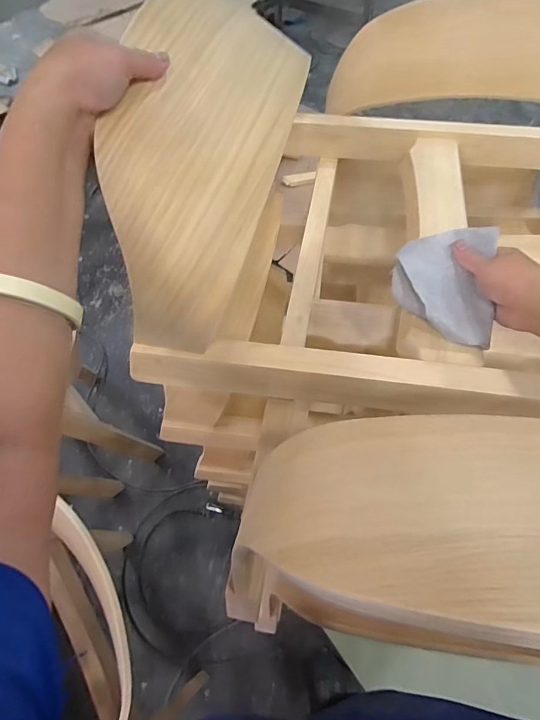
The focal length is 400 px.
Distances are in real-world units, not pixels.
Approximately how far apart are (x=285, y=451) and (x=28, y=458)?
0.180 meters

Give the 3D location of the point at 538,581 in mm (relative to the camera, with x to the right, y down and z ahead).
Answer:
(120, 99, 178)

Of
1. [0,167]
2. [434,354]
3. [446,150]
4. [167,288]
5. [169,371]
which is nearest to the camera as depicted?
[0,167]

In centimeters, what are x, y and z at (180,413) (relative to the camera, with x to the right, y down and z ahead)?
(-13.3, 7.9, 61.0)

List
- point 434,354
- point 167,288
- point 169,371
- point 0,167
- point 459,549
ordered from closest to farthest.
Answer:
point 459,549 < point 0,167 < point 167,288 < point 434,354 < point 169,371

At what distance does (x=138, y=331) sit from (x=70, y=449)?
1.364 metres

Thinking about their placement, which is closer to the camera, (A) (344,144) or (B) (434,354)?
(B) (434,354)

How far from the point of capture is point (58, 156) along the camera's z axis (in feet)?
0.934

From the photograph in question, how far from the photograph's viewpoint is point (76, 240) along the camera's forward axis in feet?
0.995

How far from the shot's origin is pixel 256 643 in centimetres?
127.7

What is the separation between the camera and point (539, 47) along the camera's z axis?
1.978 ft

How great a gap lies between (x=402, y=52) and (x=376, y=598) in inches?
30.38

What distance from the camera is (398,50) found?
0.633 metres

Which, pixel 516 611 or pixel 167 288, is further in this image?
pixel 167 288

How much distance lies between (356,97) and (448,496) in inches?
28.79

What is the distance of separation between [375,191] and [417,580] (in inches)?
31.29

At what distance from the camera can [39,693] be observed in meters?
0.190

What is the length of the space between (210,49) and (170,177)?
155mm

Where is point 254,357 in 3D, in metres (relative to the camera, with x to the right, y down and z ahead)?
(-0.016, -0.003, 0.417)

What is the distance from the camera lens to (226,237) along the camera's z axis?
346mm

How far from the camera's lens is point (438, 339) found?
0.425m

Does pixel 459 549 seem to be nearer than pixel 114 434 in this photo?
Yes

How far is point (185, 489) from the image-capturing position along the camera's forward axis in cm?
149.3
